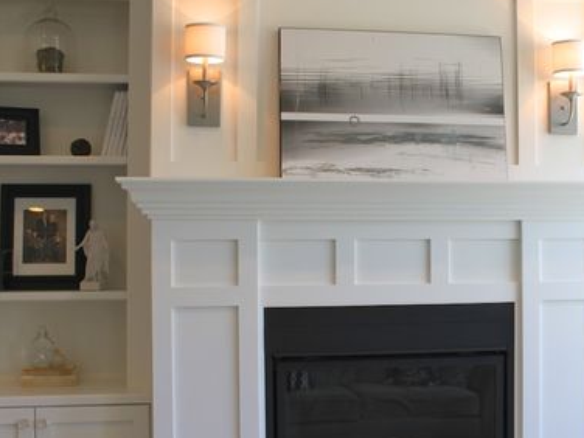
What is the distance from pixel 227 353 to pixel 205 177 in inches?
24.3

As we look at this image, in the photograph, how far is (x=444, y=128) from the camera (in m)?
3.09

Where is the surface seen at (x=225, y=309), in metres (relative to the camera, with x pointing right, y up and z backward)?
(-0.23, -0.32, -3.01)

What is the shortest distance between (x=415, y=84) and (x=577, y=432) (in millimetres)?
1444

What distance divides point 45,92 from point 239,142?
1.10 meters

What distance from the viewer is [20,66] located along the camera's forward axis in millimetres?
3705

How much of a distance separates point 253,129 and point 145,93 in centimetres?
61

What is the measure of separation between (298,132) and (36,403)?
1391 millimetres

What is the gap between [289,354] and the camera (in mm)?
3030

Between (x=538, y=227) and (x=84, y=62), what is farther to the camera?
(x=84, y=62)

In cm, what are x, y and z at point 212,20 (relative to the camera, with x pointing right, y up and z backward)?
(-28, 71, -311)

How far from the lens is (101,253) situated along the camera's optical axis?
11.5 feet

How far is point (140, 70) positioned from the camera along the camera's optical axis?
11.3 feet

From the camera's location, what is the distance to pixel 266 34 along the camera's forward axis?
312 centimetres

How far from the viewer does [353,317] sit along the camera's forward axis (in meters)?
3.04

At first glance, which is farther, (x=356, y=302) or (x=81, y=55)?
(x=81, y=55)

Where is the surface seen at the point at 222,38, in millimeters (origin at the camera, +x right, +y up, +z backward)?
(-233, 622, -2977)

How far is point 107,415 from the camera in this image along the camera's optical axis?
3.25 metres

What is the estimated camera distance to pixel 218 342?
9.88 feet

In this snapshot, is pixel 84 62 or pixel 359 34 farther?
pixel 84 62

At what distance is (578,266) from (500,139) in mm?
566
